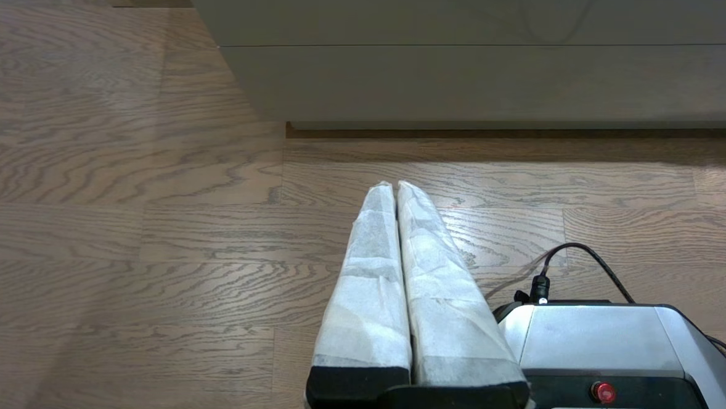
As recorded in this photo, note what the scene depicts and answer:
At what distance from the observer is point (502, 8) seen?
1.754 feet

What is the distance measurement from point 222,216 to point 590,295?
0.799 m

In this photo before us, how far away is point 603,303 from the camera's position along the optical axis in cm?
59.9

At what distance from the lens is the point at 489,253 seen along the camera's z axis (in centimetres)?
85.5

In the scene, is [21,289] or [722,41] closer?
[722,41]

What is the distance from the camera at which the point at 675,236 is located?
86.7 centimetres

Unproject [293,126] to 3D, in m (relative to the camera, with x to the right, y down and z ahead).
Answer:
(-0.158, -0.175, 0.903)

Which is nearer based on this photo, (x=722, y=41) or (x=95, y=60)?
(x=722, y=41)

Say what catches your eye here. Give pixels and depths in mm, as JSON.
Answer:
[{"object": "wooden floor", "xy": [118, 235], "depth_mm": 848}]

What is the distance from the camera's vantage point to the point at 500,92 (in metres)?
0.715

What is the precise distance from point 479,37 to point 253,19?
0.313 m

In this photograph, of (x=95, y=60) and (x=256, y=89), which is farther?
(x=95, y=60)

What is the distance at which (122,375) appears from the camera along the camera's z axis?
2.566 feet

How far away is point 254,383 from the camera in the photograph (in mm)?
783

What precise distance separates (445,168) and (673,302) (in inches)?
21.57

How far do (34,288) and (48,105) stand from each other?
1.383ft

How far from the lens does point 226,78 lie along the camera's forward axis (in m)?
0.941

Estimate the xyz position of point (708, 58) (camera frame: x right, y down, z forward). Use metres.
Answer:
(0.534, -0.225, 0.627)
